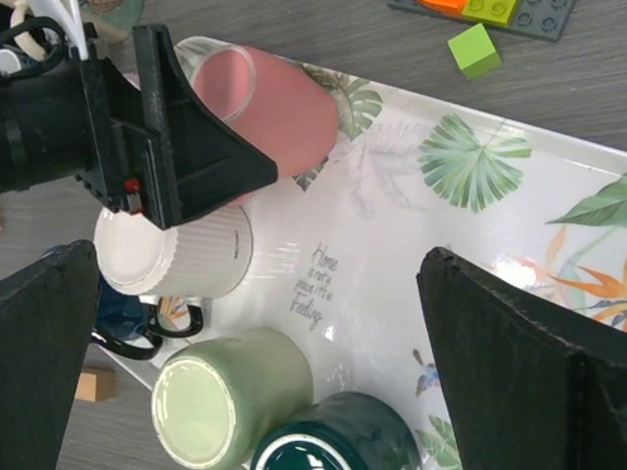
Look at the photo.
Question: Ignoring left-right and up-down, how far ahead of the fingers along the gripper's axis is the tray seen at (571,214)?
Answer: Roughly 12.4 centimeters ahead of the tips.

